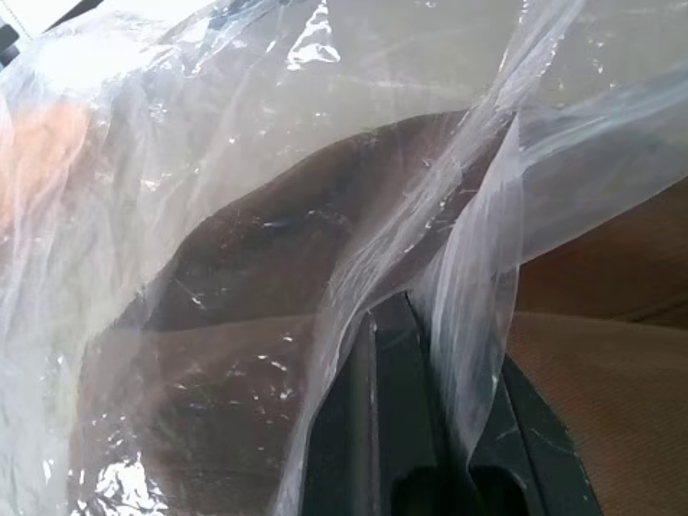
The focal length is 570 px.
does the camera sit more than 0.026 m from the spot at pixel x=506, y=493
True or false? True.
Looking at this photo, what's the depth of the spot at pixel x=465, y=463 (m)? 0.064 m.
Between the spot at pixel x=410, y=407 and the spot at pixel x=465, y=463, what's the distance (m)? 0.009 m.
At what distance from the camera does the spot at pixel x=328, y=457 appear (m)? 0.063 m.
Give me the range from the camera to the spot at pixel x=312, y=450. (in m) 0.065 m.
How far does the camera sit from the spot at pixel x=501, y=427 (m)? 0.067 m.
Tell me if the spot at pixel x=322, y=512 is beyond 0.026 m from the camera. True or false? True.
